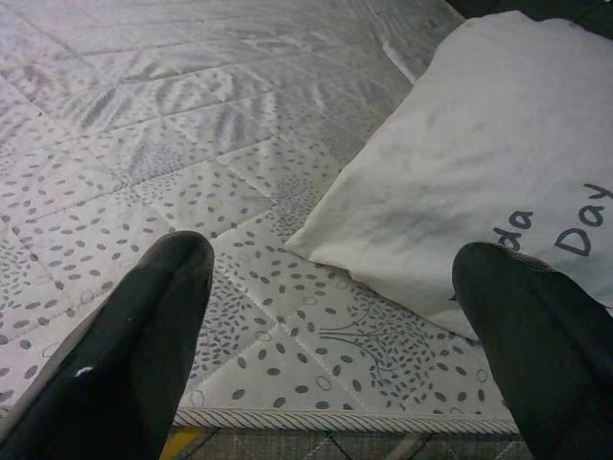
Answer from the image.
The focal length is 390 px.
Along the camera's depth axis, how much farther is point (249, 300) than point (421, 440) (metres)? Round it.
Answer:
0.04
